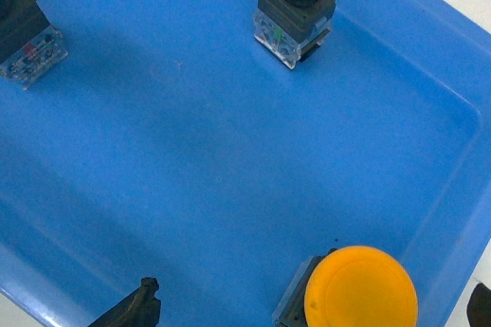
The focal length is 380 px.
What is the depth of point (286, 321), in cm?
15.8
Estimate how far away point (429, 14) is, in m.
0.215
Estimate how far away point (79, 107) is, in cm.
19.8
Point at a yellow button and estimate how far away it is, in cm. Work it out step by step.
Position in the image: (360, 305)
Edge pixels: (304, 306), (418, 306)
Size in pixels = 418 − 304 = 114 px
Actual size ≈ 3.7 cm
Depth = focal length × actual size ÷ size in pixels = 380 × 3.7 ÷ 114 = 12.3 cm
